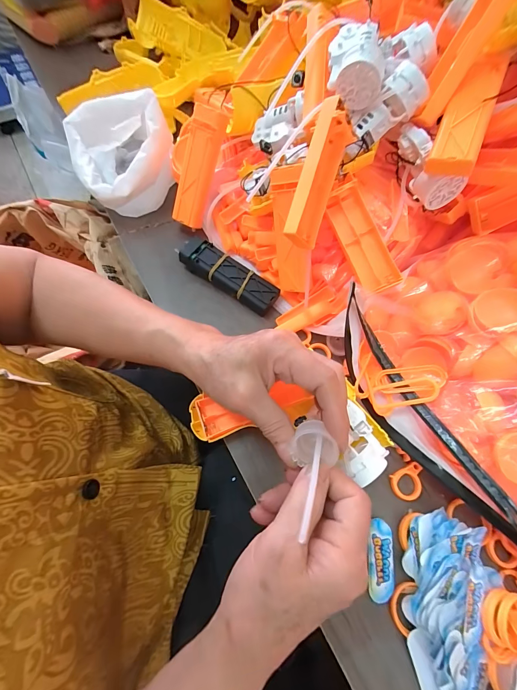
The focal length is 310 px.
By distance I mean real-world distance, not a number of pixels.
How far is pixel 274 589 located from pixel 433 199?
299mm

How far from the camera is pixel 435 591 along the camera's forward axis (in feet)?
0.72

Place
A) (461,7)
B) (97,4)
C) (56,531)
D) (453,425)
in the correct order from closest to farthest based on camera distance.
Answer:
(56,531), (453,425), (461,7), (97,4)

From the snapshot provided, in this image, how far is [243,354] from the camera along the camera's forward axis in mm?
198

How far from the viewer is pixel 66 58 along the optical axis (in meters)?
0.49

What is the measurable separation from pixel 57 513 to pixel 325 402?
0.563 ft

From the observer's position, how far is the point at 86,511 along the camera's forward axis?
0.20 meters

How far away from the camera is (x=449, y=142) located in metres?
0.23

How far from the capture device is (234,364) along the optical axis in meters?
0.20

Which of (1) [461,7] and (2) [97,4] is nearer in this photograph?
(1) [461,7]

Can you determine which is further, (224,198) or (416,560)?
(224,198)

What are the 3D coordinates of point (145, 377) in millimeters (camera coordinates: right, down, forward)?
(-156, 45, 424)

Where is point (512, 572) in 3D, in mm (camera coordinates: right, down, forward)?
(198, 178, 240)

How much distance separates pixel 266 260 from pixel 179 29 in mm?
402

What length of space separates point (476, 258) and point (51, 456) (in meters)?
0.34

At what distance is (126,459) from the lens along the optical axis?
0.822 ft

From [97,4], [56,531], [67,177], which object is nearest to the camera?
[56,531]

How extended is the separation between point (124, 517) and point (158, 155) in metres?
0.34

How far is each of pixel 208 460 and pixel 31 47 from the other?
0.69 m

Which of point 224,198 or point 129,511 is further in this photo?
point 224,198

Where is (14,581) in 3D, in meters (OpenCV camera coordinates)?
(-0.116, 0.112, 0.146)

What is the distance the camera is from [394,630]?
22.8 centimetres

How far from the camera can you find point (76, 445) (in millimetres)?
209
